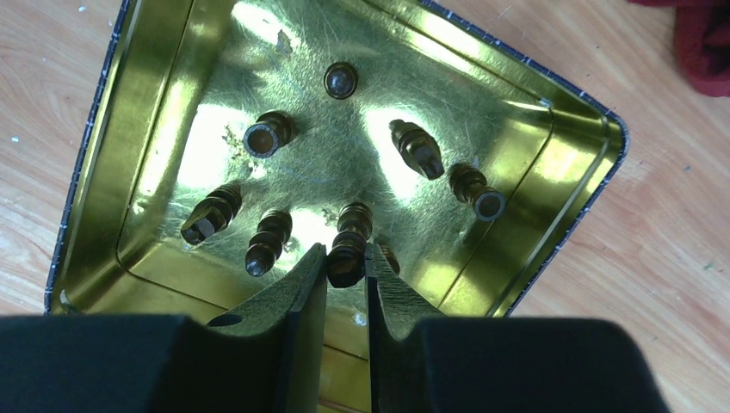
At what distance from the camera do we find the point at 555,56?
0.559ft

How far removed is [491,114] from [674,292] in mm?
165

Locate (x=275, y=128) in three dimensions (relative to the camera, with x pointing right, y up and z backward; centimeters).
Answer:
(-3.3, 2.9, -14.1)

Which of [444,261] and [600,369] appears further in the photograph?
[444,261]

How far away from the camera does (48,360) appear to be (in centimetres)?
3.1

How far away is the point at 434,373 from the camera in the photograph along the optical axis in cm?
3.0

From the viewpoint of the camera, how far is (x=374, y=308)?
0.281ft

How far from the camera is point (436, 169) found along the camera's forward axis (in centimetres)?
15.2

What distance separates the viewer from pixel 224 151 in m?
0.176

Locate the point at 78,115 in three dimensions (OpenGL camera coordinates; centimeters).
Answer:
(-13.1, 4.1, -17.0)

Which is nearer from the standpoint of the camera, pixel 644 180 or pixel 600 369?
pixel 600 369

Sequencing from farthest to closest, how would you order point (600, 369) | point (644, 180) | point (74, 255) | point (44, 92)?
point (644, 180) → point (44, 92) → point (74, 255) → point (600, 369)

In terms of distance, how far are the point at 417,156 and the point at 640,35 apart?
12.1 centimetres

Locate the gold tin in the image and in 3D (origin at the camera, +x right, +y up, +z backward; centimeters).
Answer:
(112, 129), at (-9.0, 2.7, -13.3)

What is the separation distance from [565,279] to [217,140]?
0.669 ft

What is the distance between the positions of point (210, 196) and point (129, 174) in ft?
0.143

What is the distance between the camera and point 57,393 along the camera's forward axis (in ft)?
0.097

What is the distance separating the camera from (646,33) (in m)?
0.168
